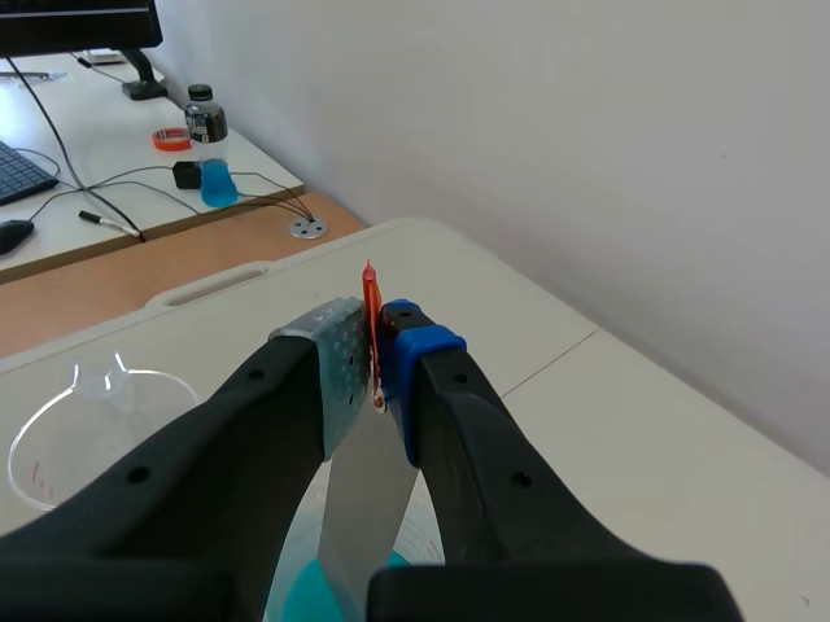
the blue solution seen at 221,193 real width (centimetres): 6.0
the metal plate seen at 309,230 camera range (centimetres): 97.4
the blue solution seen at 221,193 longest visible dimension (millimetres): 91
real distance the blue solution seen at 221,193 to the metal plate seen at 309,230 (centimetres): 19.3
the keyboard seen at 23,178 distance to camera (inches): 38.4
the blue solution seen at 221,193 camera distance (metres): 0.990
